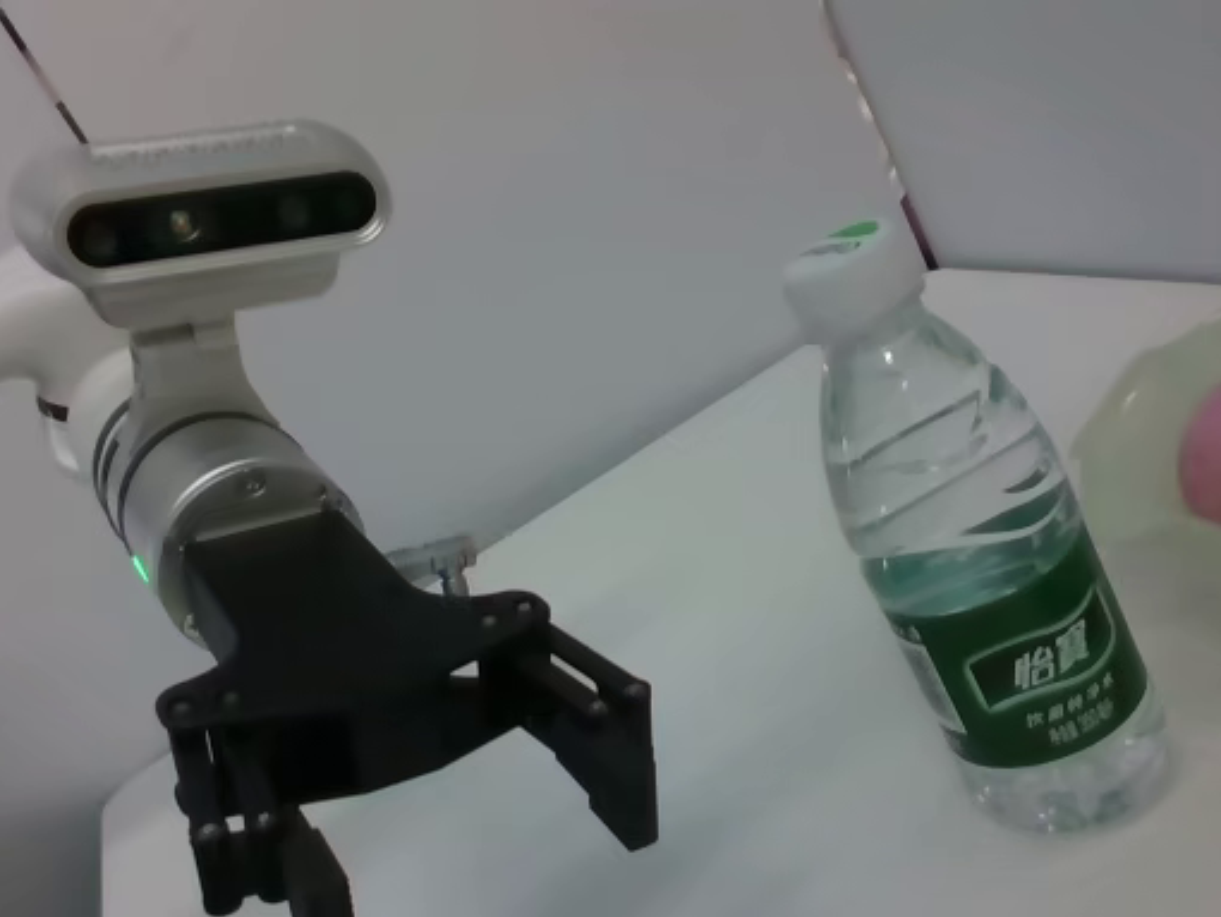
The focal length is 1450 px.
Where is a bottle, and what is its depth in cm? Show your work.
Pixel: (985, 578)
Edge pixels: (832, 232), (1101, 825)
Apparent span = √((1101 - 832)² + (825 - 232)²) = 651 px
True span ≈ 18.2 cm
Distance = focal length × true span / apparent span = 1450 × 18.2 / 651 = 40.5 cm
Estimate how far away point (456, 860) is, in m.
0.57
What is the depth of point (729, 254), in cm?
89.0
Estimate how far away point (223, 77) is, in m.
0.78
